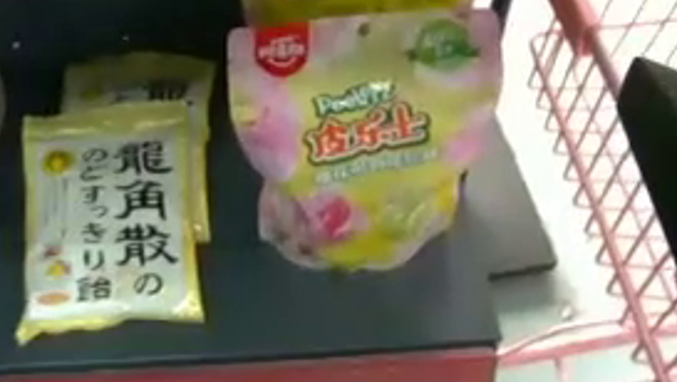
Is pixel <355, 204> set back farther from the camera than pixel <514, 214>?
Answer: no
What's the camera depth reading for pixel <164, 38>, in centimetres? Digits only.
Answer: 69.6
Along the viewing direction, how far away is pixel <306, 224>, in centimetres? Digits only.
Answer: 57.0
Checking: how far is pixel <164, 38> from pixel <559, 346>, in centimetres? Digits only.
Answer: 61.8
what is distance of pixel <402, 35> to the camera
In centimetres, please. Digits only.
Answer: 50.8
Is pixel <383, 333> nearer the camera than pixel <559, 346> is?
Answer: yes
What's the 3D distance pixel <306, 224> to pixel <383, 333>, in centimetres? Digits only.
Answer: 9.2
